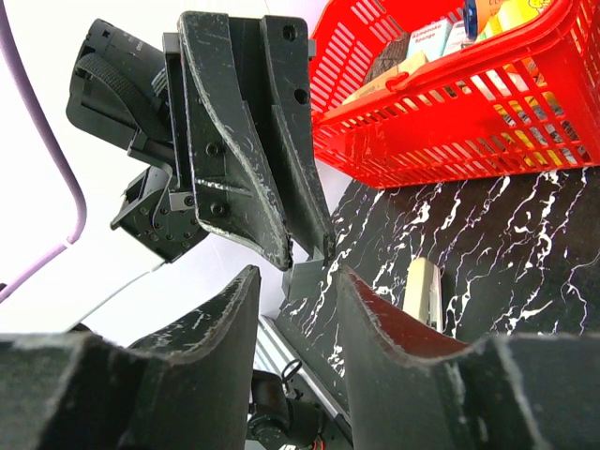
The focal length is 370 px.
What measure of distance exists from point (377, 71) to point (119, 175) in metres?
0.492

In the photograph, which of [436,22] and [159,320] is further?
[159,320]

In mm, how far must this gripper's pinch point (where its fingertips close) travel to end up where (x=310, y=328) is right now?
564

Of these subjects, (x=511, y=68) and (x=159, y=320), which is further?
(x=159, y=320)

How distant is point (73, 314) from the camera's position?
0.316 metres

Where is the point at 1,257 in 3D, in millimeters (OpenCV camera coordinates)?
(-454, 43, 545)

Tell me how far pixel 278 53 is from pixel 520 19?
403 millimetres

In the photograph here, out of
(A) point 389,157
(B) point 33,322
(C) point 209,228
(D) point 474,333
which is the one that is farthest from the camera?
(A) point 389,157

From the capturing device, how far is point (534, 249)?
43.2 cm

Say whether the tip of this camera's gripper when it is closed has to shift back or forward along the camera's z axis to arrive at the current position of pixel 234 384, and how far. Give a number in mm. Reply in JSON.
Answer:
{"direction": "back", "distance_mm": 62}

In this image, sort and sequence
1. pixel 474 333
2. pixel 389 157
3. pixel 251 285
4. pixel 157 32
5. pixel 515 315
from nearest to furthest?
1. pixel 251 285
2. pixel 515 315
3. pixel 474 333
4. pixel 389 157
5. pixel 157 32

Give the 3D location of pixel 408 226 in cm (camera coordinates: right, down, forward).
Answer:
(17.3, -0.4, 60.9)

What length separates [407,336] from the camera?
79 mm

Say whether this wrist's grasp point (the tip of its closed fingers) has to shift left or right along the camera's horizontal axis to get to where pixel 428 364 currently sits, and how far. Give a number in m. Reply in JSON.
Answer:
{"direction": "right", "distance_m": 0.017}

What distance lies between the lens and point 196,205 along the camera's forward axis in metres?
0.187

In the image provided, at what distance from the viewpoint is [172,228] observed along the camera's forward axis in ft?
0.925

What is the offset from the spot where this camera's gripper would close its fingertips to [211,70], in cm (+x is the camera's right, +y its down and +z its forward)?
(-3.9, -8.9, 1.1)

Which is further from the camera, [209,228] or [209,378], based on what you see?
[209,228]

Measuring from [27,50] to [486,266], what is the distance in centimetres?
69.1

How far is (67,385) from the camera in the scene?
32 millimetres

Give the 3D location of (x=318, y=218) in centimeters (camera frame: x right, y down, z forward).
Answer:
(0.6, -0.4, 14.1)

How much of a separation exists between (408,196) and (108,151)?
50.8cm

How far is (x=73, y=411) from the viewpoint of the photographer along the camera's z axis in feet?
0.106

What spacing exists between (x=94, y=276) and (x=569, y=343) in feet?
1.107

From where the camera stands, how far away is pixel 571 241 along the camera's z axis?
1.329ft

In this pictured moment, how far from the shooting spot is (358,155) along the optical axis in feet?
1.892

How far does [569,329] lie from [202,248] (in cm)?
60.6
